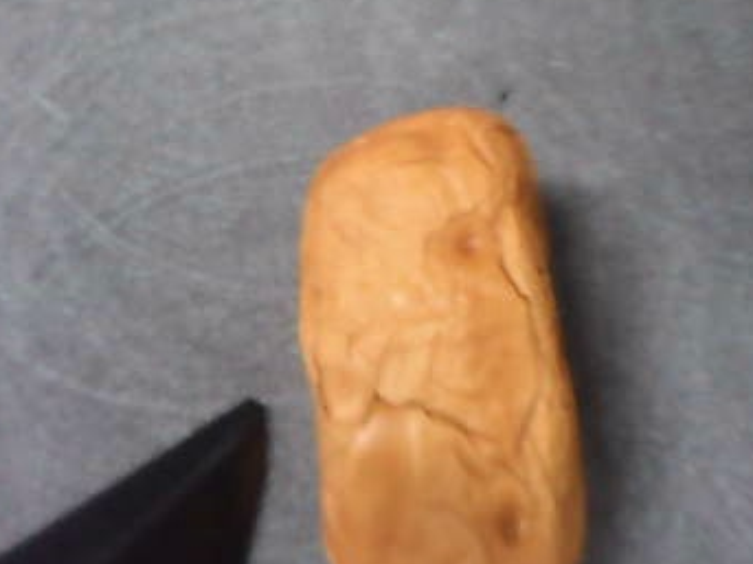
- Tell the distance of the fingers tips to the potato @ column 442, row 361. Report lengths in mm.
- The Euclidean distance from the gripper fingertips to the potato @ column 442, row 361 is 41 mm.
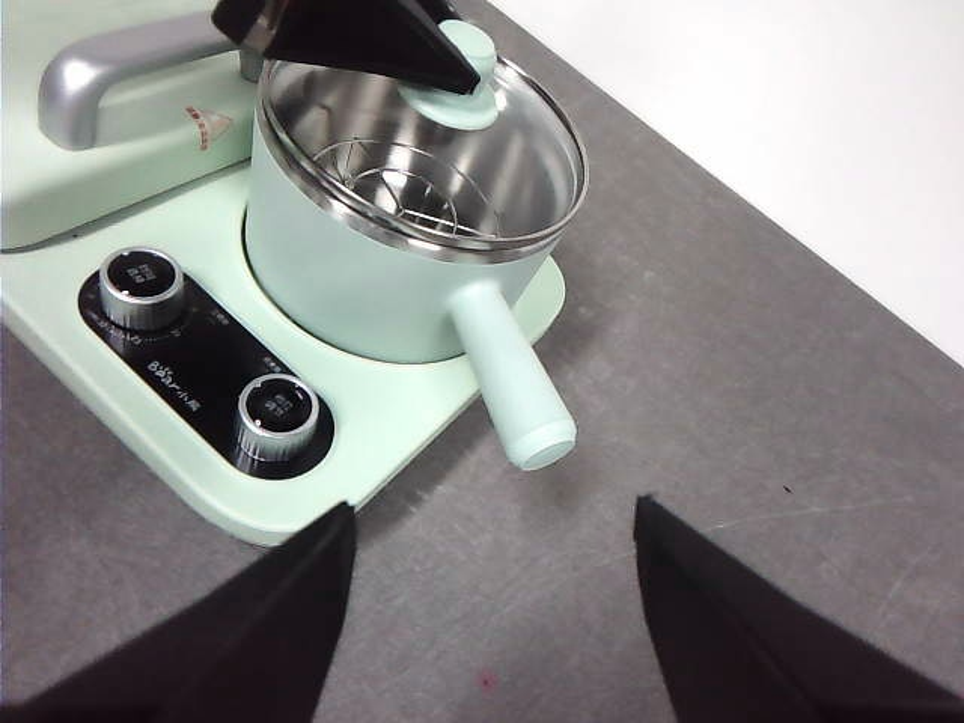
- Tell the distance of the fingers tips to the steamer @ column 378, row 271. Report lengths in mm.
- The Euclidean distance from the gripper fingertips to the steamer @ column 378, row 271 is 190 mm.
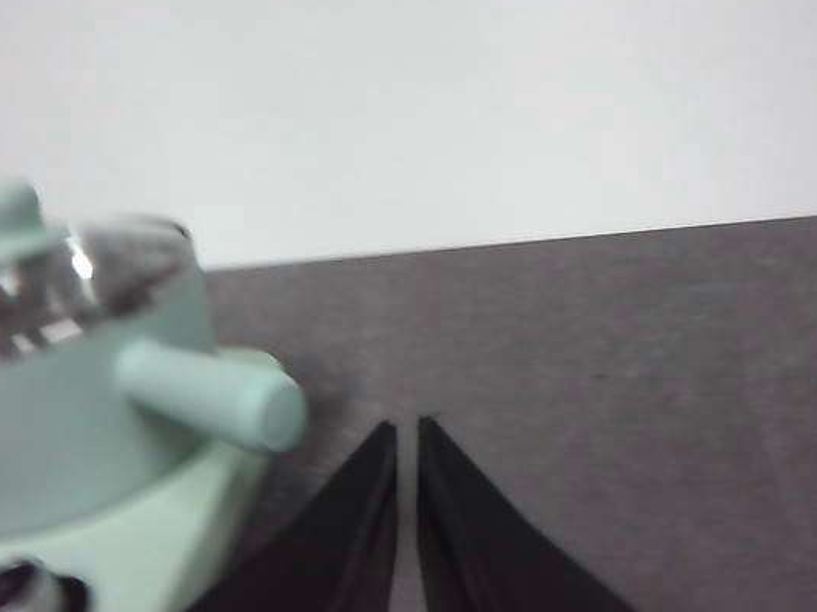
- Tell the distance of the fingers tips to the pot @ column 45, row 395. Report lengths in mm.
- The Euclidean distance from the gripper fingertips to the pot @ column 45, row 395 is 217 mm.
